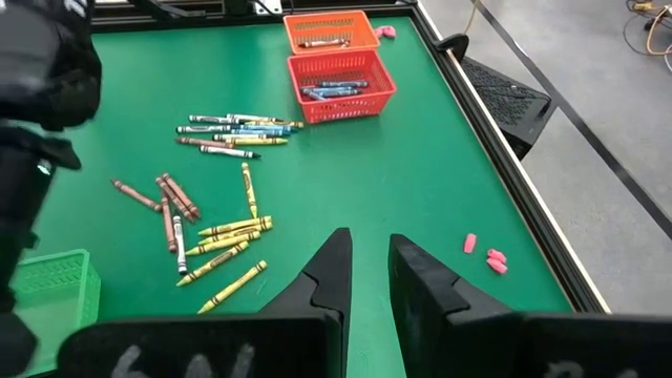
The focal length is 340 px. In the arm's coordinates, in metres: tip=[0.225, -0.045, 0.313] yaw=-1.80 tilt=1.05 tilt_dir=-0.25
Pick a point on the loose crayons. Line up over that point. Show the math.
Loose crayons: pixel (251, 191)
Where the gripper would land: below the picture
Gap right in the picture ≈ -0.122 m
Gap up in the picture ≈ 0.234 m
Picture right, in the arm's axes = (cos(yaw), sin(yaw)) = (cos(-1.80), sin(-1.80)) = (-0.227, -0.974)
Picture up, in the arm's axes = (-sin(yaw), cos(yaw)) = (0.974, -0.227)
Move = gap right * picture right + gap up * picture up = -0.122 * (-0.227, -0.974) + 0.234 * (0.974, -0.227) = (0.256, 0.066) m
Target = tip + move = (0.225, -0.045) + (0.256, 0.066) = (0.481, 0.021) m
Distance to move = sqrt(0.256^2 + 0.066^2) = 0.264 m
Lined up before moving (within 0.02 m)? 0.264 >= 0.02, so no
